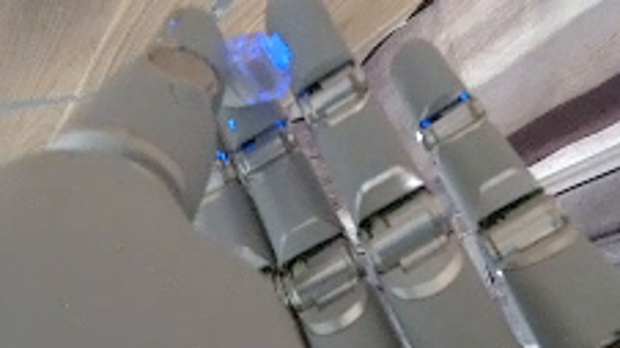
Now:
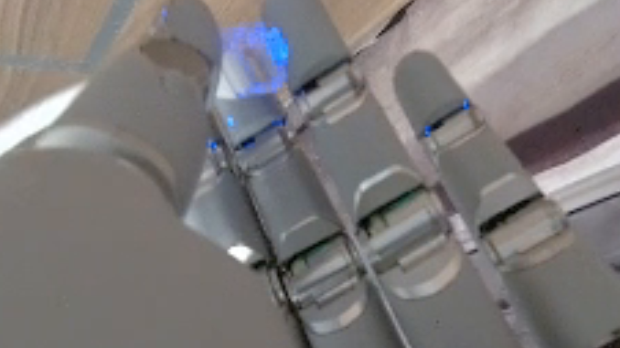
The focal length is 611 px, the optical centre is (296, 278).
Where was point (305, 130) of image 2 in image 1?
moved
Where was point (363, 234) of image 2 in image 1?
moved
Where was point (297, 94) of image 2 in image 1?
moved
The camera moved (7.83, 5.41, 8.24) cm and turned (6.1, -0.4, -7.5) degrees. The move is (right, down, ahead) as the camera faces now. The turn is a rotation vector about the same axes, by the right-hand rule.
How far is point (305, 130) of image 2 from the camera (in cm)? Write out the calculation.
Same point in image 1: it moved, so can't triangulate
Depth ~ 13.1 cm
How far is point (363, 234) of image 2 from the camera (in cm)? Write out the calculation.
Same point in image 1: it moved, so can't triangulate
Depth ~ 12.2 cm
